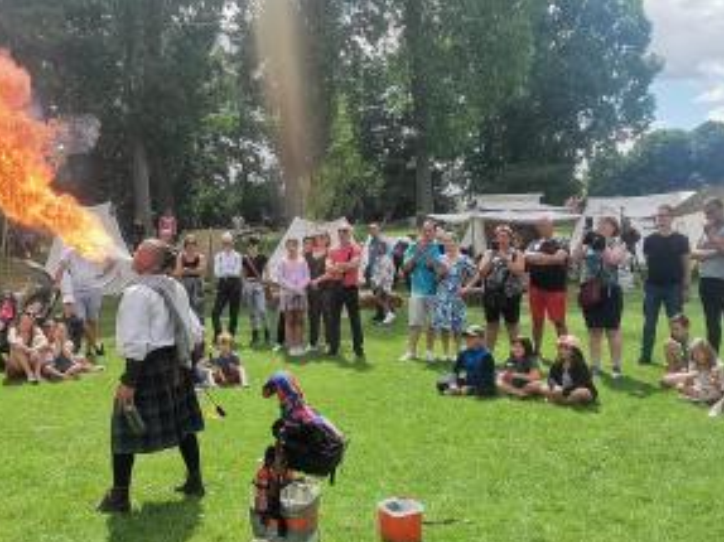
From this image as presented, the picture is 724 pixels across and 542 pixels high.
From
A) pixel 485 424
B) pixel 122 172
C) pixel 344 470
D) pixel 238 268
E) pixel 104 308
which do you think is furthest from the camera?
pixel 122 172

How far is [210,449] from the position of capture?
8.82 metres

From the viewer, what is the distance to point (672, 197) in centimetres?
3539

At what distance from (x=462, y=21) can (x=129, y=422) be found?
3036cm

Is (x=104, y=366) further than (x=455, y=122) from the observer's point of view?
No

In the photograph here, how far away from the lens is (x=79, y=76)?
3063cm

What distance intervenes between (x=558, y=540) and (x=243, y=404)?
17.7 feet

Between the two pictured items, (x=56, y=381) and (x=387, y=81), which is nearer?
(x=56, y=381)

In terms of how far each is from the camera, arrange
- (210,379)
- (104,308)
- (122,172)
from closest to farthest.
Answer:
(210,379)
(104,308)
(122,172)

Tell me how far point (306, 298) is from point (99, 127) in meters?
18.9

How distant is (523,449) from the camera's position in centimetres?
898

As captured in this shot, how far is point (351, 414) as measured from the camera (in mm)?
10511

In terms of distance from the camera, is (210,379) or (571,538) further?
(210,379)

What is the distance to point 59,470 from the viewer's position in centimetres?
809

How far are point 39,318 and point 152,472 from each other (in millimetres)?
7160

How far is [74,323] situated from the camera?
14.6 meters

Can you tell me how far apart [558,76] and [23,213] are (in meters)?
51.4

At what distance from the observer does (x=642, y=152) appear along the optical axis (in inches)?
2800

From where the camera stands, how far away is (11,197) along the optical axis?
9169 mm

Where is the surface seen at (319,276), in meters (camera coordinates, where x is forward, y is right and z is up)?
(15.21, -0.70, -0.08)

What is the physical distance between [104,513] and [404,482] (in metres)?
2.45

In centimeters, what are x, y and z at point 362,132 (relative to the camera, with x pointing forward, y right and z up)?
(5109, -11, 731)

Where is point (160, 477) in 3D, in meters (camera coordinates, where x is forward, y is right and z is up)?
(7.82, -1.69, -1.73)
